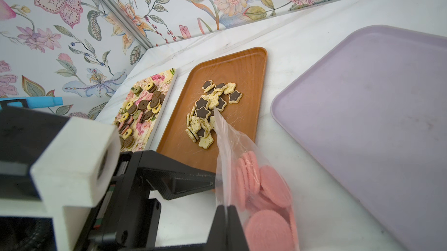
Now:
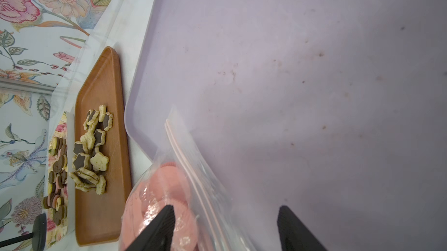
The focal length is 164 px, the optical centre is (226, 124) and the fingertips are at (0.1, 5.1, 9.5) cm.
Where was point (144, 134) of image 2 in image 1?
[287, 124]
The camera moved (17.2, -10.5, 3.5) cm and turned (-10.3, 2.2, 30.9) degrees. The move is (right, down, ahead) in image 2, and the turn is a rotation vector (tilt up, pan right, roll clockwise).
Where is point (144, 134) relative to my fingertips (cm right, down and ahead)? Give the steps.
In image 1: (287, 124)
Lens distortion: small
With the camera's turn undone = (287, 124) rotated by (10.3, -2.2, -30.9) degrees = (265, 65)
Parallax in x = 265 - 144 = 121 px
Pixels from centre = 265 - 226 = 39 px
Depth = (focal length · move right - pixels from centre · move ahead) / parallax = (164 · 17.2 - 39 · 3.5) / 121 = (2820.8 - 136.5) / 121 = 2684.3 / 121 = 22.2 cm
Right of the camera ≈ -11.2 cm
Down from the camera ≈ 1.2 cm
From the fingertips = (right, down, depth) - fingertips = (-11.2, 1.2, 22.2) - (0.1, 5.1, 9.5) = (-11.3, -3.9, 12.7) cm
Between the fingers? no
